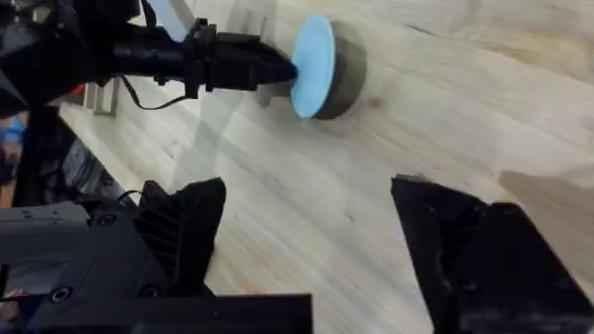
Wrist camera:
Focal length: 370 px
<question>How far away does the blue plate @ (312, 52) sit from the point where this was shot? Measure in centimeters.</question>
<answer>41.1 centimeters</answer>
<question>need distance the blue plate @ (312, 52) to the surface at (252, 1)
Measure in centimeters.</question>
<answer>16.1 centimeters</answer>
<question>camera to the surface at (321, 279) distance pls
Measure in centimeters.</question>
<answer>44.2 centimeters</answer>
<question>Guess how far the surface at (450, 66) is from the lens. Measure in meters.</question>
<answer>0.345 meters</answer>
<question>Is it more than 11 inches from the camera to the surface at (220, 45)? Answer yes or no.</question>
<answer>Yes</answer>
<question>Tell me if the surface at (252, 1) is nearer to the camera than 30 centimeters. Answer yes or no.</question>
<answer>No</answer>
